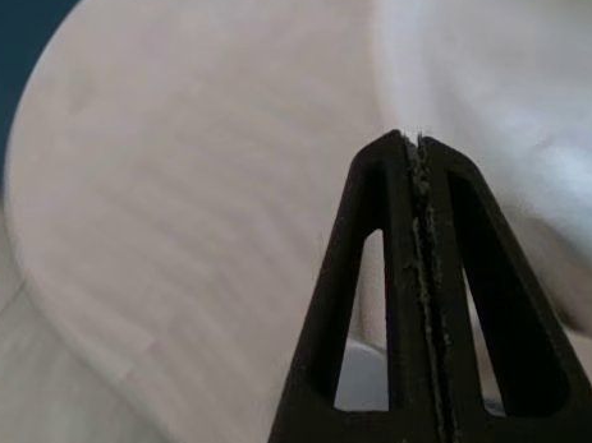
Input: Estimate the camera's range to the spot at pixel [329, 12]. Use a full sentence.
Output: Measured from the camera, the spot at pixel [329, 12] is 482 mm away.
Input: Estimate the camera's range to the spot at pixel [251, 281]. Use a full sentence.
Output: Measured from the camera, the spot at pixel [251, 281] is 445 mm away.
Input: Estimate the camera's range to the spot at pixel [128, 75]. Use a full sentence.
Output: Measured from the camera, the spot at pixel [128, 75] is 509 mm away.
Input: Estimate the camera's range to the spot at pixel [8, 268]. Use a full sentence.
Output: Measured from the camera, the spot at pixel [8, 268] is 1405 mm away.
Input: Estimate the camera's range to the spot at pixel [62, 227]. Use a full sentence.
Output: Measured from the camera, the spot at pixel [62, 227] is 490 mm away.
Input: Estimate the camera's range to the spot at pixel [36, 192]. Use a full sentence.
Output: Measured from the camera, the spot at pixel [36, 192] is 503 mm away.
